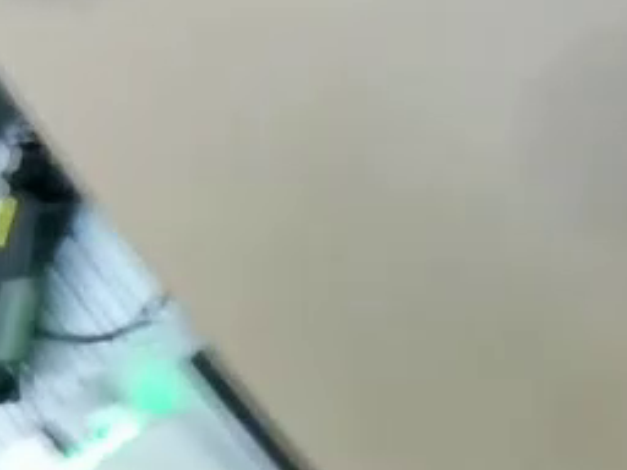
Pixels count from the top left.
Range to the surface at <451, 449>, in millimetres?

417 mm.

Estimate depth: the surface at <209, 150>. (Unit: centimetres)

43.3 cm.

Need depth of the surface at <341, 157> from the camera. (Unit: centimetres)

40.9 cm.

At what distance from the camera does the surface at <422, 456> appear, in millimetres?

424 mm.

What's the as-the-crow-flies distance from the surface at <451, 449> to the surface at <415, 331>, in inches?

2.4 in.

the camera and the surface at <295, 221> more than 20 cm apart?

Yes.

